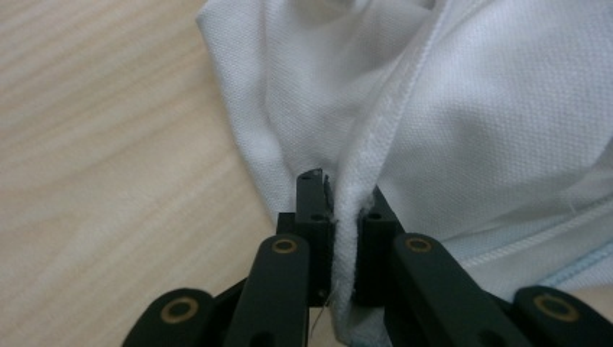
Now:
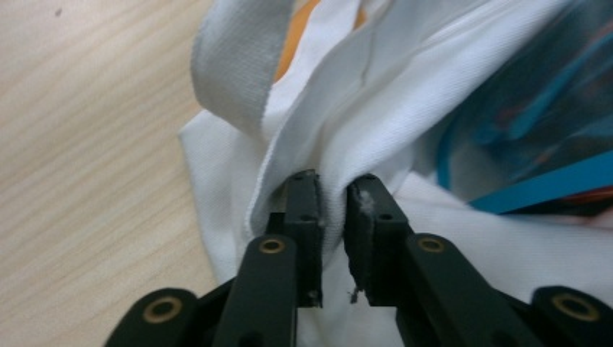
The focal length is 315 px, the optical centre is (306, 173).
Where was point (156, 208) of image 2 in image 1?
[154, 61]
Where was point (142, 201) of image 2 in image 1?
[138, 52]
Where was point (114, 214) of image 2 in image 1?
[107, 63]
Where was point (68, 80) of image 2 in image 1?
out of view
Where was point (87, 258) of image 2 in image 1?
[76, 106]
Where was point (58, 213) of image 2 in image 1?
[41, 55]
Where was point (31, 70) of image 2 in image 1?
out of view
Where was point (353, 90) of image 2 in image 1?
out of view
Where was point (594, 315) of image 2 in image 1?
on the gripper
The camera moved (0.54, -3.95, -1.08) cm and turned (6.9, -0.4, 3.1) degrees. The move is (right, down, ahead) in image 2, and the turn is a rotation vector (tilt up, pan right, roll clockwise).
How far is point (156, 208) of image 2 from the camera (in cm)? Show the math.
Same point in image 1: (154, 61)
Lens distortion: small
With the camera's turn undone = (154, 61) rotated by (-6.9, 0.4, -3.1) degrees = (157, 110)
Shift in y = 110 - 208 = -98 px
Pixels from centre = 110 - 173 = -63 px
Depth = (focal length * move down - pixels from centre * move ahead) / shift = (315 * (-3.95) - (-63) * (-1.08)) / (-98) = (-1244.25 - 68.04) / (-98) = -1312.29 / (-98) = 13.4 cm
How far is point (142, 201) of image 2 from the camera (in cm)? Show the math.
Same point in image 1: (138, 52)
Lens distortion: small
With the camera's turn undone = (138, 52) rotated by (-6.9, 0.4, -3.1) degrees = (142, 103)
Shift in y = 103 - 201 = -98 px
Pixels from centre = 103 - 173 = -70 px
Depth = (focal length * move down - pixels from centre * move ahead) / shift = (315 * (-3.95) - (-70) * (-1.08)) / (-98) = (-1244.25 - 75.6) / (-98) = -1319.85 / (-98) = 13.5 cm
